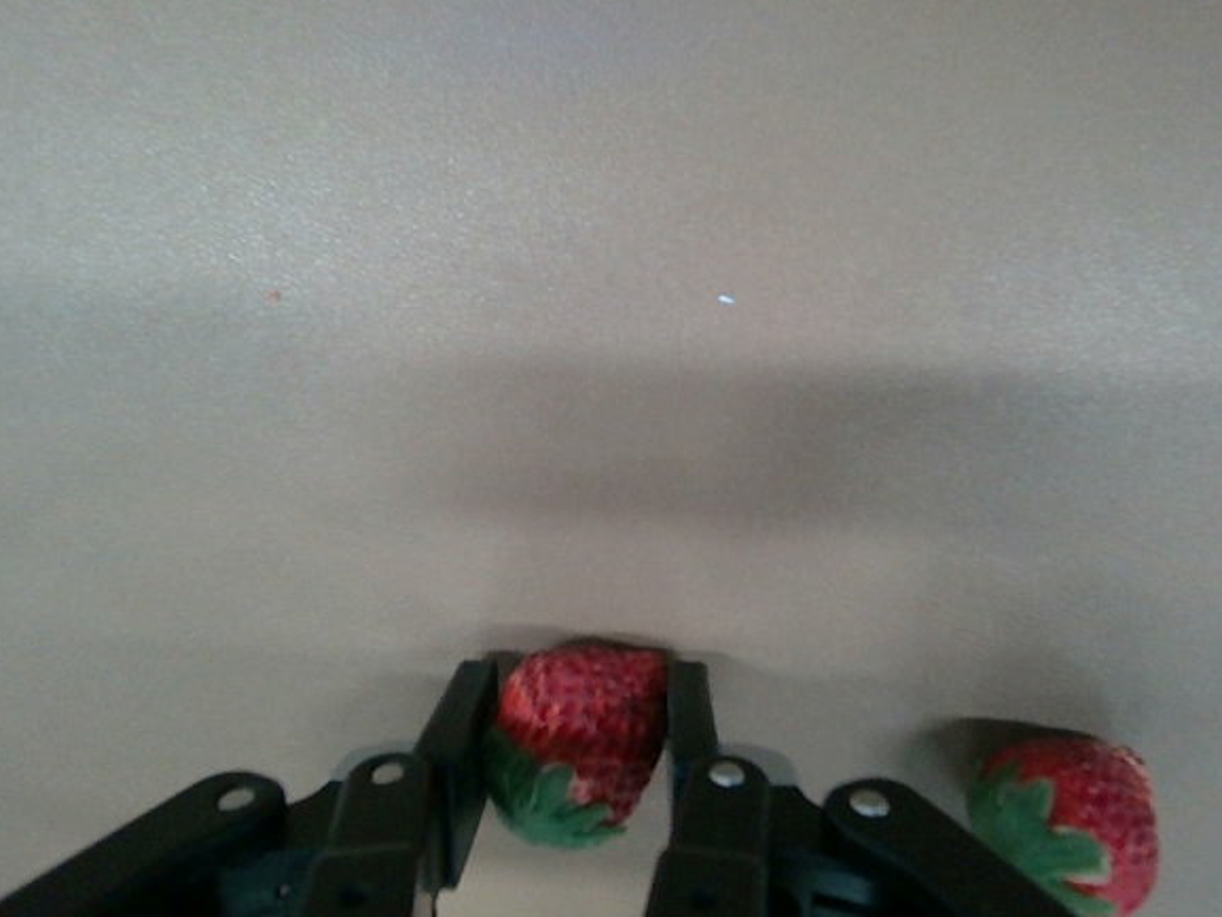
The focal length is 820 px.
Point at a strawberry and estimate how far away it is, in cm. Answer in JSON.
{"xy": [574, 738], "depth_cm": 13.6}
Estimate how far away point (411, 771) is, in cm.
11.8
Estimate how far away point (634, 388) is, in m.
0.16
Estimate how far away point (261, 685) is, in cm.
16.2
